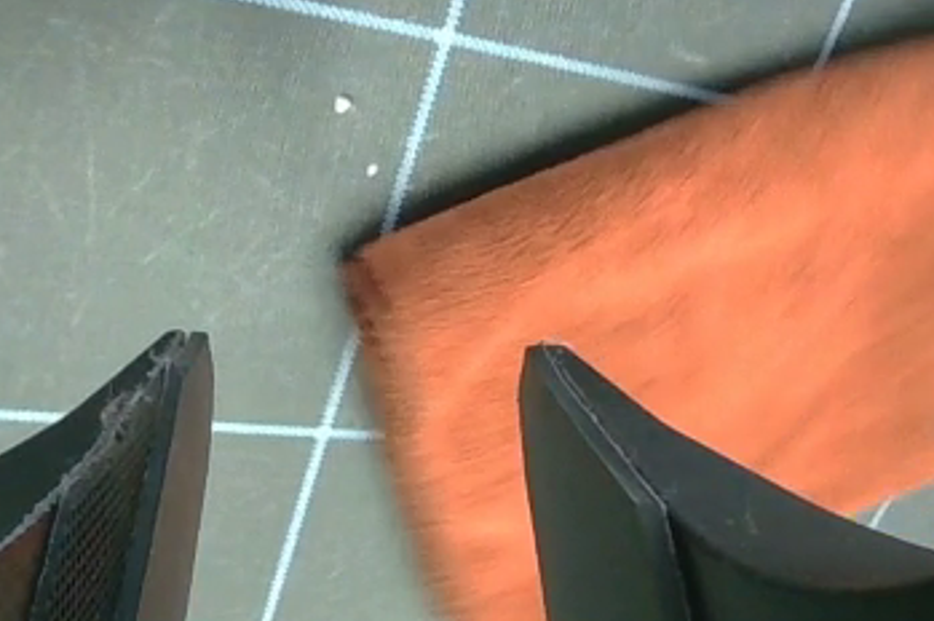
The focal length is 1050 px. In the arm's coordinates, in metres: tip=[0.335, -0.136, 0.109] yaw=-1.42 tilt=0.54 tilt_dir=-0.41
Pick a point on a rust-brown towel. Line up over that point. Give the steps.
Rust-brown towel: at (871, 271)
Going straight down, the gripper lands at: (234, 146)
Error right in the picture ≈ 0.172 m
Error up in the picture ≈ -0.050 m
Picture right, in the arm's axes = (cos(yaw), sin(yaw)) = (cos(-1.42), sin(-1.42)) = (0.150, -0.989)
Picture up, in the arm's axes = (-sin(yaw), cos(yaw)) = (0.989, 0.150)
Move = error right × picture right + error up × picture up = 0.172 × (0.150, -0.989) + (-0.050) × (0.989, 0.150) = (-0.024, -0.178) m
Target = tip + move = (0.335, -0.136) + (-0.024, -0.178) = (0.311, -0.314) m
Distance to move = √((-0.024)² + (-0.178)²) = 0.180 m
Already lined up (within 0.02 m)? 0.180 ≥ 0.02, so no
